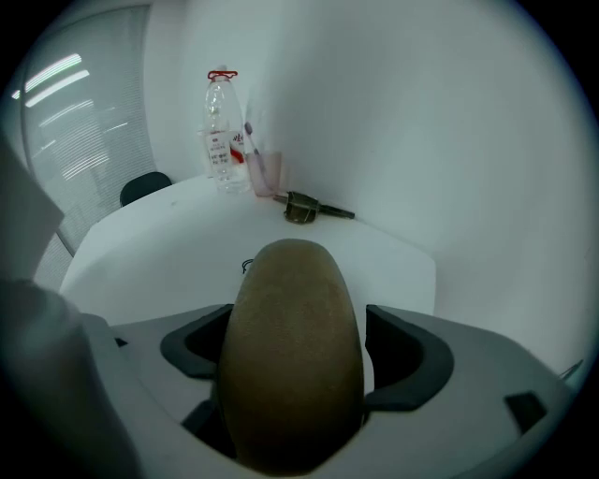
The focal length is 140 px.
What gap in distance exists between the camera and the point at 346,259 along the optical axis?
193 millimetres

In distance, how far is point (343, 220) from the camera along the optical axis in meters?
0.262

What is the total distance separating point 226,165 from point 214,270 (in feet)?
0.814

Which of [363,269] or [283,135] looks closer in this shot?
[363,269]

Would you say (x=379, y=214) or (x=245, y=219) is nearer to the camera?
(x=379, y=214)

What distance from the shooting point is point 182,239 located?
0.215 metres

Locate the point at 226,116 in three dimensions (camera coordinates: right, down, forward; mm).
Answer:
(-225, -371, 326)

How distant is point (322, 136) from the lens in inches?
8.42

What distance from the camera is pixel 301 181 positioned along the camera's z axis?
291mm

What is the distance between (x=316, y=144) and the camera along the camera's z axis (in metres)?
0.228

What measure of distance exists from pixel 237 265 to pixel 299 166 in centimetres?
22.3

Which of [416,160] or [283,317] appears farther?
[416,160]

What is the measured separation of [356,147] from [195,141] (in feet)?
2.353

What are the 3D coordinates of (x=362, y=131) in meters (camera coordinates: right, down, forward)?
(0.096, -0.161, 0.175)

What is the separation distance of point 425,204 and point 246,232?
29.0 centimetres

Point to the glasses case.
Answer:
(292, 346)

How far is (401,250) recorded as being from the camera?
0.206m

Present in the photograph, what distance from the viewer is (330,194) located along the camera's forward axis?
267 mm
